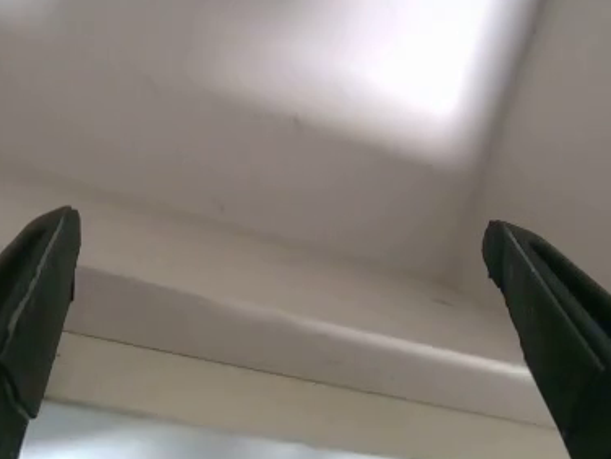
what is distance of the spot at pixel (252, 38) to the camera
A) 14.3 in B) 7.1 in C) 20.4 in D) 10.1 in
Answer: D
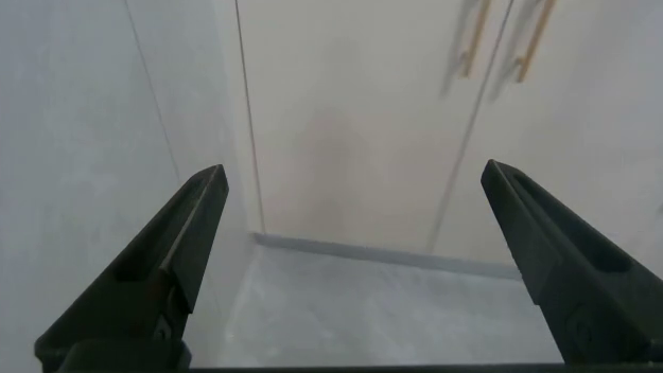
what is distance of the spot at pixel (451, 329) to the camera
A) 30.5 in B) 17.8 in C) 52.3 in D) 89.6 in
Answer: A
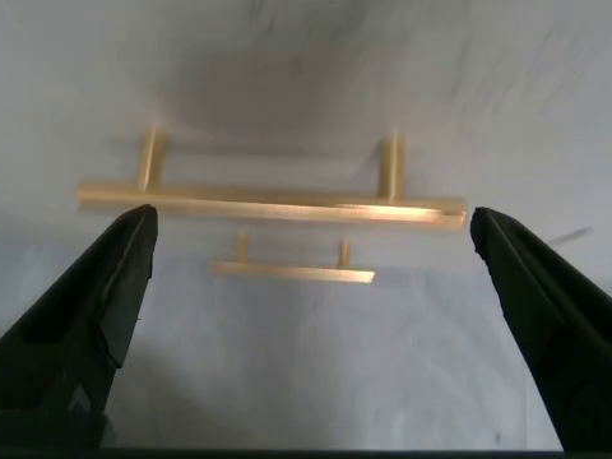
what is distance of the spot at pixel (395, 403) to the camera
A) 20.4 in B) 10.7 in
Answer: A
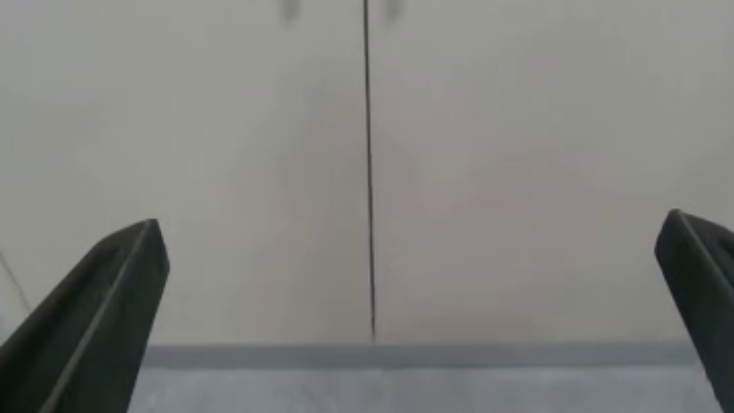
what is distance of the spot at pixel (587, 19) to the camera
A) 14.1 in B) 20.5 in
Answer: B
